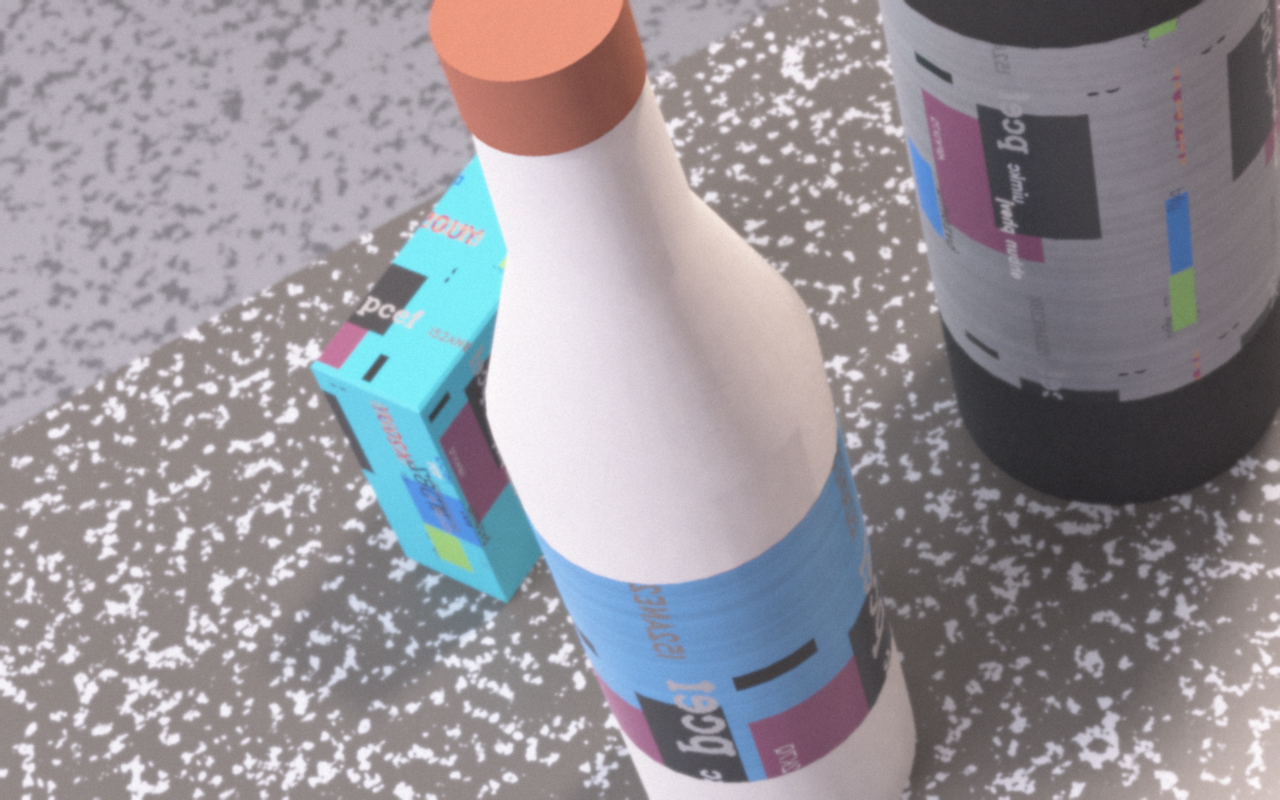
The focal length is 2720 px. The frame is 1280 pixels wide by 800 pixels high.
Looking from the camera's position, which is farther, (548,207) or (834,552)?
(834,552)

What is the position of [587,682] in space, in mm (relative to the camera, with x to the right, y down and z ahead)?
(-12, 63, 610)

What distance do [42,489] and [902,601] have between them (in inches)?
8.62

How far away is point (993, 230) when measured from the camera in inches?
21.30

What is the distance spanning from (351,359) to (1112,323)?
159mm

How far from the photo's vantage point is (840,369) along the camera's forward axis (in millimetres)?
646

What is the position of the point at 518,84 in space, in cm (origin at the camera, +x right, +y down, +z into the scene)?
(-1.8, -4.6, 40.0)

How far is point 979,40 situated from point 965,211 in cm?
5.5

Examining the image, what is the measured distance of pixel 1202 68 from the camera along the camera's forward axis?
0.503 m

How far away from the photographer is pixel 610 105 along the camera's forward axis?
1.344 feet

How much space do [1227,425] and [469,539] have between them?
16.9 centimetres

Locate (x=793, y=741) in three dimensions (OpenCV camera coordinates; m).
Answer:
(0.030, 0.067, 0.532)

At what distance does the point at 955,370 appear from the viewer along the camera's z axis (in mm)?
611

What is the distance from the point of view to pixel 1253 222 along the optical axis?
0.551 metres

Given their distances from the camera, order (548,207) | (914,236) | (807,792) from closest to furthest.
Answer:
(548,207) < (807,792) < (914,236)

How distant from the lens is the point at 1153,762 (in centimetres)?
57.0

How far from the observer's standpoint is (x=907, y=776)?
22.76 inches

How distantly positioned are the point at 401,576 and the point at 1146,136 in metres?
0.217

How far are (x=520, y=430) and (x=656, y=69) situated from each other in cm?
153.2

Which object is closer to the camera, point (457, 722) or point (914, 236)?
point (457, 722)

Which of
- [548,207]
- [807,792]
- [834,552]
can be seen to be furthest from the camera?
[807,792]

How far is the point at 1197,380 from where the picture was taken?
576 mm

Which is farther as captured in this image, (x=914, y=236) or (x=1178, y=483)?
(x=914, y=236)
